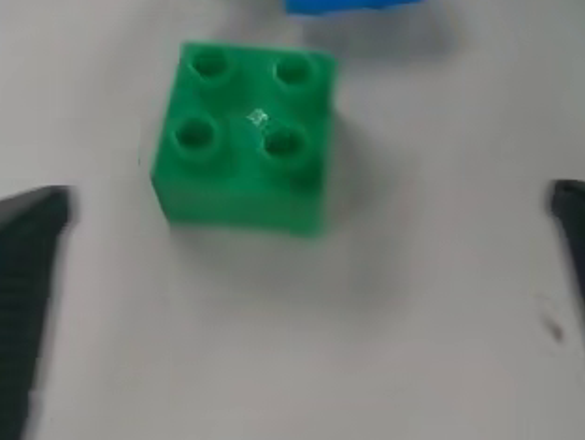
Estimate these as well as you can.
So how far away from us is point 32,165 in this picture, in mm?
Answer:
Somewhere near 157mm.
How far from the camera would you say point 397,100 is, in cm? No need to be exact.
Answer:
About 17cm from the camera.
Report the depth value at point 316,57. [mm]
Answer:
The depth is 144mm.
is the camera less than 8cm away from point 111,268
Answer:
no
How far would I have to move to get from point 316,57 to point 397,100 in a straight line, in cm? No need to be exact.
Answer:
About 3cm.
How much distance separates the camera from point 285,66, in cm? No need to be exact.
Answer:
Roughly 14cm.
